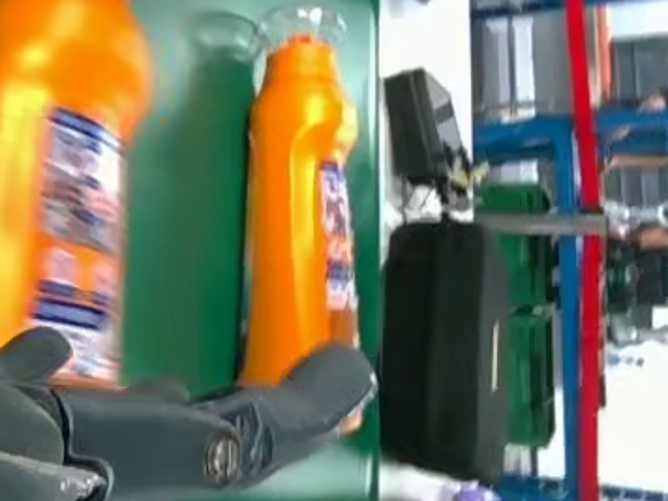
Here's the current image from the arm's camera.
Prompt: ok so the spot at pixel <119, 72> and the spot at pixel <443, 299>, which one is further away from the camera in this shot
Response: the spot at pixel <443, 299>

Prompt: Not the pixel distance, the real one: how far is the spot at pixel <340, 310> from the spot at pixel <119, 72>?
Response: 26.3 cm

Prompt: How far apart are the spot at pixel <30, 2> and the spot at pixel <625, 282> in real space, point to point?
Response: 398.1 cm

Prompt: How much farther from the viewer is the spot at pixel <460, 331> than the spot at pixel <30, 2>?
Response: 55.2 cm

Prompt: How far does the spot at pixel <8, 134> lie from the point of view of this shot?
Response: 29.8 cm

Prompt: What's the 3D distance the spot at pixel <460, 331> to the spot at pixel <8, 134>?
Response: 62.8 cm

